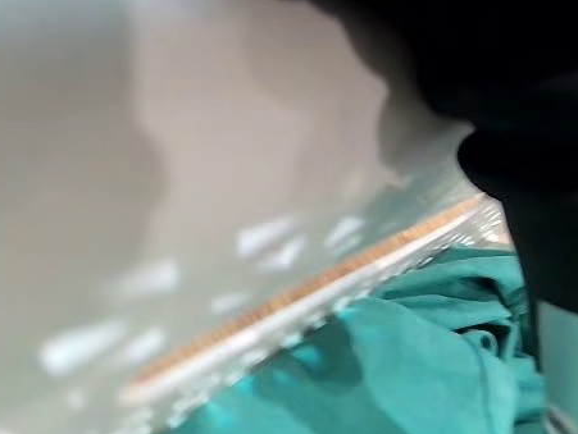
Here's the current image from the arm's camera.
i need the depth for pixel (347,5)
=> I'd say 5.2 centimetres.
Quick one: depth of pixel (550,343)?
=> Somewhere near 8.6 centimetres.
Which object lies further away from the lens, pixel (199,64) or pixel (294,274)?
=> It would be pixel (294,274).
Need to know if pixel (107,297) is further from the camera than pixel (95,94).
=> Yep.
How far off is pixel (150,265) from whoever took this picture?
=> I'd estimate 7.8 centimetres.
